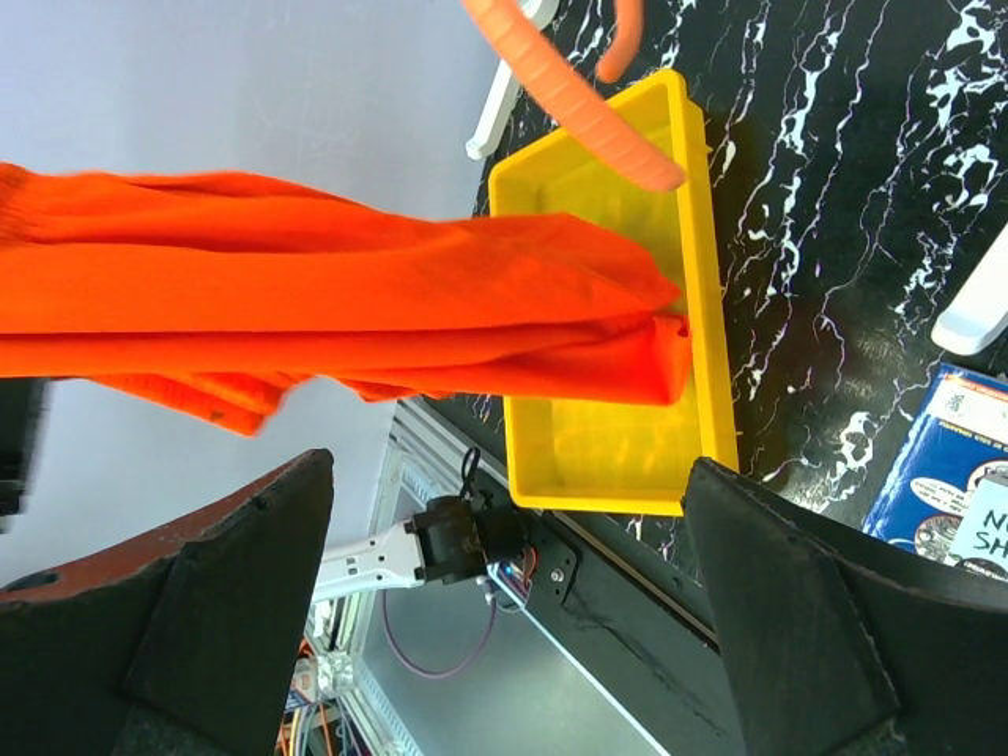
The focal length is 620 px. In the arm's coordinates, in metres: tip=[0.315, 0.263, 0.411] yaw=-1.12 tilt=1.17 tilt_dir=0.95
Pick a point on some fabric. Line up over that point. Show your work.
Fabric: at (197, 295)
Going straight down, the gripper lands at: (947, 438)
Error right in the image: about -0.177 m
Error up in the image: about 0.069 m
Image right, in the arm's axes = (cos(yaw), sin(yaw)) = (cos(-1.12), sin(-1.12)) = (0.436, -0.900)
Image up, in the arm's axes = (-sin(yaw), cos(yaw)) = (0.900, 0.436)
Move = error right * image right + error up * image up = -0.177 * (0.436, -0.900) + 0.069 * (0.900, 0.436) = (-0.015, 0.189) m
New position = tip + move = (0.315, 0.263) + (-0.015, 0.189) = (0.300, 0.452) m
Distance to move = sqrt((-0.015)^2 + 0.189^2) = 0.190 m
Lined up already (within 0.02 m)? 0.190 >= 0.02, so no
